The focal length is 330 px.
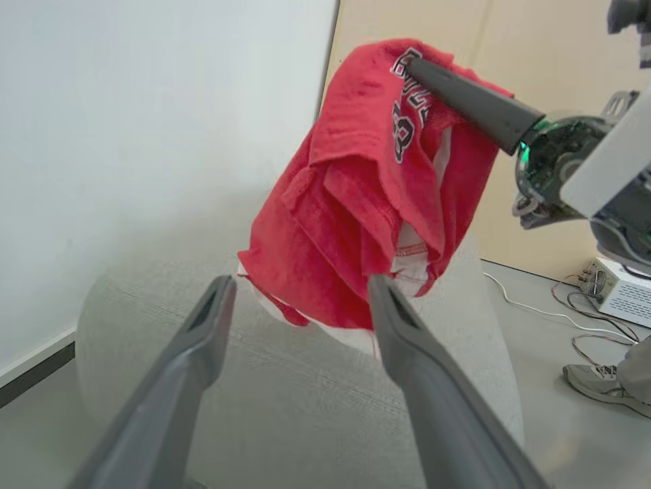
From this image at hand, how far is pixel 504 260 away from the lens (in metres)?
1.555

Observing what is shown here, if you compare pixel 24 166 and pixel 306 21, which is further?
pixel 306 21

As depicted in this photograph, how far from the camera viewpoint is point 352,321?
0.221 m

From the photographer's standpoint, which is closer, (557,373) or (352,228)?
(352,228)

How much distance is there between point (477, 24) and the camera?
4.144 feet

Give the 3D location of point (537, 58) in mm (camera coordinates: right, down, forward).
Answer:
(760, -670, 1255)

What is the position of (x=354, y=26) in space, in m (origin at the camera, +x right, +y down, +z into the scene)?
(0.114, -0.876, 1.362)

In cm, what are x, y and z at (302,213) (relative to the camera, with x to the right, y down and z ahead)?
(-1.4, -1.8, 20.0)

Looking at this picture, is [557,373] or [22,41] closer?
[22,41]

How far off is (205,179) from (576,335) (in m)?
1.290

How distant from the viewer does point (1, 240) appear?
435mm

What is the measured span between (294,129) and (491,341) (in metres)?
1.143

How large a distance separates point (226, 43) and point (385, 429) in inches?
34.79

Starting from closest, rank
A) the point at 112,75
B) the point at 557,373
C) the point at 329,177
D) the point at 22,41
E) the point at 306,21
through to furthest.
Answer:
the point at 329,177 < the point at 22,41 < the point at 112,75 < the point at 557,373 < the point at 306,21

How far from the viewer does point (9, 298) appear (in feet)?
1.528

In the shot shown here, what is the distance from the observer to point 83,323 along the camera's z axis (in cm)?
38.9

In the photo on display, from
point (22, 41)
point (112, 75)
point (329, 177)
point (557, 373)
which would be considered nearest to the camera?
point (329, 177)

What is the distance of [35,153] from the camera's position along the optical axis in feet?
1.485

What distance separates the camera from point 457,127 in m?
0.207

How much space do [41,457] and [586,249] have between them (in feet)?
5.980

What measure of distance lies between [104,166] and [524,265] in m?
1.624

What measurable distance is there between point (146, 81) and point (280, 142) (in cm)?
66.5

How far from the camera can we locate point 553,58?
4.079 feet
